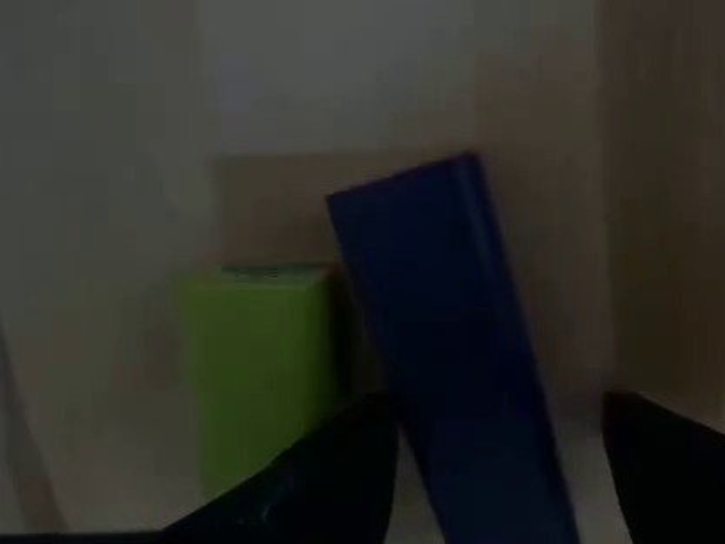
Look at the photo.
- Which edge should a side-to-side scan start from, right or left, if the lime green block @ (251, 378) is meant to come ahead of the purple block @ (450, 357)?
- Left.
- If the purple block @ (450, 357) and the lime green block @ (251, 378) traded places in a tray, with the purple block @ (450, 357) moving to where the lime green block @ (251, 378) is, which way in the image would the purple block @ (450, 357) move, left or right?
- Left.
